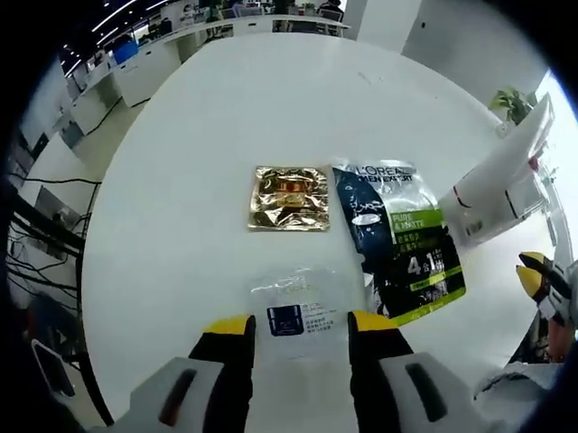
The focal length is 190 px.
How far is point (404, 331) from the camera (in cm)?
12.2
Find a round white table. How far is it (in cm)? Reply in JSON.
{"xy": [181, 225], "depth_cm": 14.0}
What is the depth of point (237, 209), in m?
0.15
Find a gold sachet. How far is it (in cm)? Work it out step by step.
Pixel: (289, 197)
Opposite edges: (250, 198), (327, 199)
Apparent span = sqrt((327 - 250)^2 + (199 - 198)^2) = 77 px
Actual span: about 6.5 cm
Distance from the camera = focal length * actual span / apparent span = 190 * 6.5 / 77 = 16.0 cm
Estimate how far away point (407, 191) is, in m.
0.17
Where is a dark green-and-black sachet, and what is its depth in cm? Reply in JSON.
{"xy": [402, 239], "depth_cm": 14.6}
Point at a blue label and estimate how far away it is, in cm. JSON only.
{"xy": [286, 321], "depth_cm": 12.1}
